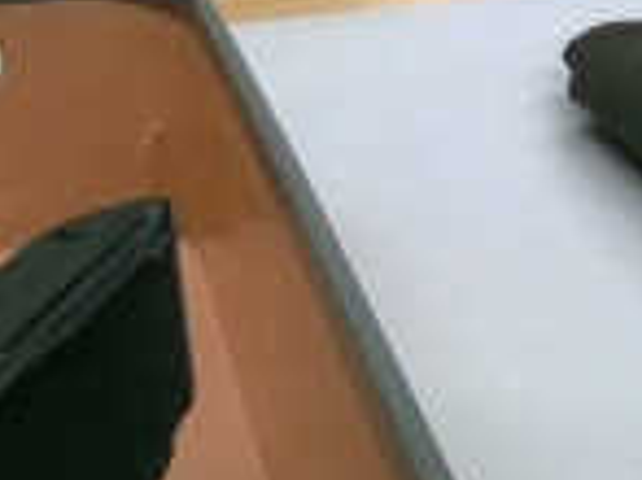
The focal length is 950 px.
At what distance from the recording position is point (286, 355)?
7.74 inches

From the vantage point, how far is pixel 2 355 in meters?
0.074

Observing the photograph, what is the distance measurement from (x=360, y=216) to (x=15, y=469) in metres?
0.255

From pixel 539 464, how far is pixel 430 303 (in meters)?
0.067

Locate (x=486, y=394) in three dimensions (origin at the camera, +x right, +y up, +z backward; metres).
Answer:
(0.045, -0.042, -0.255)

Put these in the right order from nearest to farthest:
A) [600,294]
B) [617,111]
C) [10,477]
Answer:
[10,477]
[600,294]
[617,111]

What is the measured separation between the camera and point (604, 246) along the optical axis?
11.92 inches

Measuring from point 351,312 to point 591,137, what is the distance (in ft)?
0.782

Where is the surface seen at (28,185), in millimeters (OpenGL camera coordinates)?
(-84, 17, -302)

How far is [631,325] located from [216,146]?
5.10 inches

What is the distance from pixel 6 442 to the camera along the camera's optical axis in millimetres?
72

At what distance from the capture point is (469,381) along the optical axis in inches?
10.21

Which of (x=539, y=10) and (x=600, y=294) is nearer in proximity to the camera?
(x=600, y=294)

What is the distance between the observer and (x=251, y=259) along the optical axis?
0.220m

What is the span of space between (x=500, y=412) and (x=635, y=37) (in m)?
0.166

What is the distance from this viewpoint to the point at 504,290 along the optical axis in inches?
11.36

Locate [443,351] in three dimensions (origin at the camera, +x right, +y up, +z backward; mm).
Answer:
(35, -31, -269)

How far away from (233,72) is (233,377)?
8.8 cm

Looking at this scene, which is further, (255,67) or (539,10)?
(539,10)

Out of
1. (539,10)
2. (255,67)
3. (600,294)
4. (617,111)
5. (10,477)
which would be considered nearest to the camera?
(10,477)

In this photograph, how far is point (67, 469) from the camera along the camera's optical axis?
8.0cm

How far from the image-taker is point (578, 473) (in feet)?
0.759
